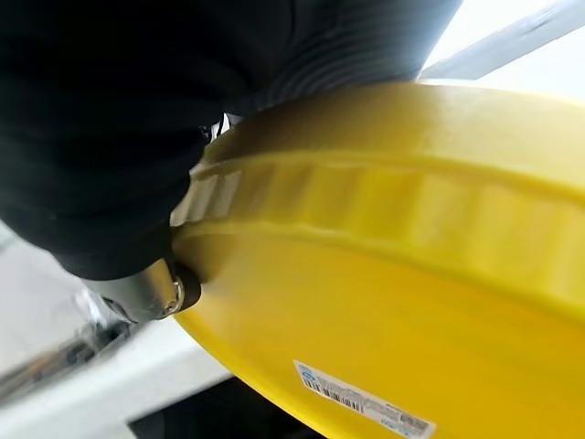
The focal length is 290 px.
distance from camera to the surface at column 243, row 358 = 196 mm
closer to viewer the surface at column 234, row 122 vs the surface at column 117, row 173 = the surface at column 117, row 173
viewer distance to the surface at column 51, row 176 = 54 mm
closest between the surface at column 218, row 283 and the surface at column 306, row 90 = the surface at column 306, row 90
